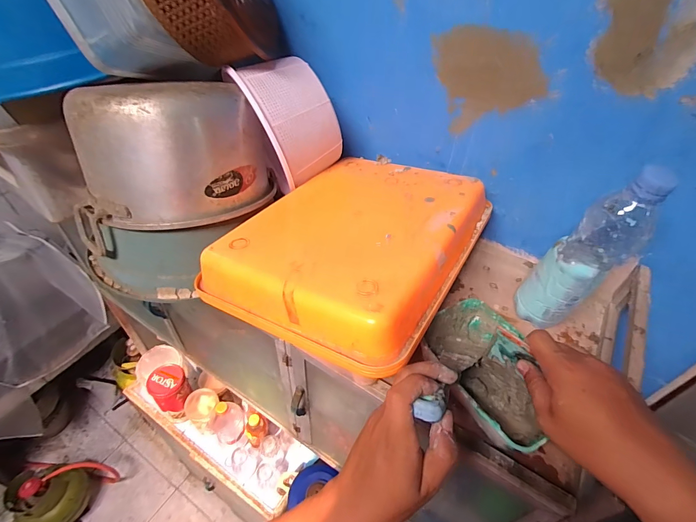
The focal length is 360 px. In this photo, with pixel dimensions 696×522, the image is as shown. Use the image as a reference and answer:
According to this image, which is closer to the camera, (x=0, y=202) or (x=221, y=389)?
(x=221, y=389)

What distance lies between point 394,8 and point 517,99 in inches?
7.68

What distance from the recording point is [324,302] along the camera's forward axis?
1.071 feet

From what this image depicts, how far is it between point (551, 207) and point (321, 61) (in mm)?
407

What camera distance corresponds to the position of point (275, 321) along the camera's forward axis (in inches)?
14.66

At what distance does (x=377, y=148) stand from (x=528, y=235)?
275mm

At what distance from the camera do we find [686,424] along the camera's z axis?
599 mm

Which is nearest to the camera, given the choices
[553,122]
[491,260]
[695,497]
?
[695,497]

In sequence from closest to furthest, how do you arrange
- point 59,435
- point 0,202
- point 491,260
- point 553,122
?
1. point 553,122
2. point 491,260
3. point 0,202
4. point 59,435

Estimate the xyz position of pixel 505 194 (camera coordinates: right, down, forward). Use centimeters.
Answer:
(23.2, -9.8, 52.8)

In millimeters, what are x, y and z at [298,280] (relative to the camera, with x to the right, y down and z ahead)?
(-48, 19, 349)

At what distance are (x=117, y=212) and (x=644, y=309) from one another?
0.63 metres

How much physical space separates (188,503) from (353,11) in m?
2.05

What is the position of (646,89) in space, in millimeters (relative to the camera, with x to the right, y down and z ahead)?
(311, -179, 373)

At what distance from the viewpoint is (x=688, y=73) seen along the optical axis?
349 mm

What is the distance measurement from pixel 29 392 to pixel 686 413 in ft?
6.94

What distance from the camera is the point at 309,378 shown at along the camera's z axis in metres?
0.49

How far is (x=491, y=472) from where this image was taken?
0.36 metres

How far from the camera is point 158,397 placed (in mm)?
1021

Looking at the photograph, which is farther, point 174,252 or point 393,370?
point 174,252

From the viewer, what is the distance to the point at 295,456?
3.448 ft

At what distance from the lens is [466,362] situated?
39.5 centimetres

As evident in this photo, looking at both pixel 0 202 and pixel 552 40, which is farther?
pixel 0 202
